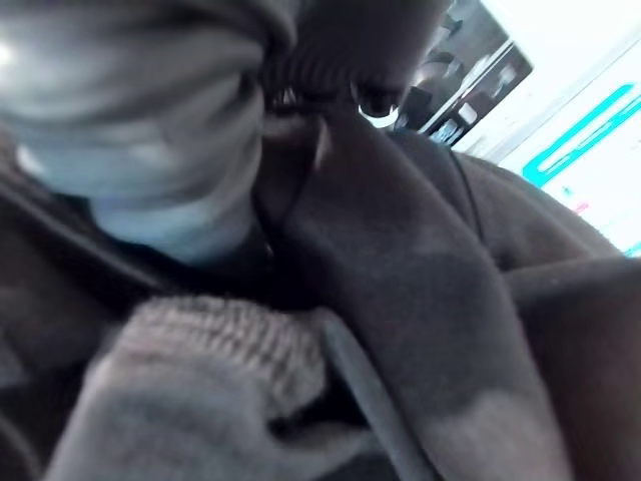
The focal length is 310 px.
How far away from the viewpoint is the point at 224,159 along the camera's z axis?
0.07 meters

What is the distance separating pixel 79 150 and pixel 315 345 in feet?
0.21

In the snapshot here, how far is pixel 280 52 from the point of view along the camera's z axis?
0.07 m

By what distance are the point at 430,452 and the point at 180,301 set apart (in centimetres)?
6.8

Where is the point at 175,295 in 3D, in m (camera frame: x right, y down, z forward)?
(-0.034, 0.010, 0.083)

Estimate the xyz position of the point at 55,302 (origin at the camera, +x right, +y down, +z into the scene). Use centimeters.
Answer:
(-6.6, 1.2, 8.4)

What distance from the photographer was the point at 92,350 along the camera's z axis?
83 millimetres

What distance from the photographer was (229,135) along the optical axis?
69mm

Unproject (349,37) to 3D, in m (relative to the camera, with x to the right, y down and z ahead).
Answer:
(0.010, -0.052, 0.076)

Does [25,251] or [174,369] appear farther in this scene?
[25,251]

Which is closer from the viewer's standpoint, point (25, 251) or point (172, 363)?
point (172, 363)

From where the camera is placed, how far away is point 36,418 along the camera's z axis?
81 mm

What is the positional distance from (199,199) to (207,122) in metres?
0.02

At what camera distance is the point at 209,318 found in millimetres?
71

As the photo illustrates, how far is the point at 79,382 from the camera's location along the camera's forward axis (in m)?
0.08

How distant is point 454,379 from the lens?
3.07 inches

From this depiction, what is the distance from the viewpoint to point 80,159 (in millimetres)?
63

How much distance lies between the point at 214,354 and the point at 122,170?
4.2 cm

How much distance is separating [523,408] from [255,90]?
99 mm

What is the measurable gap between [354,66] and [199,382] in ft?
0.28
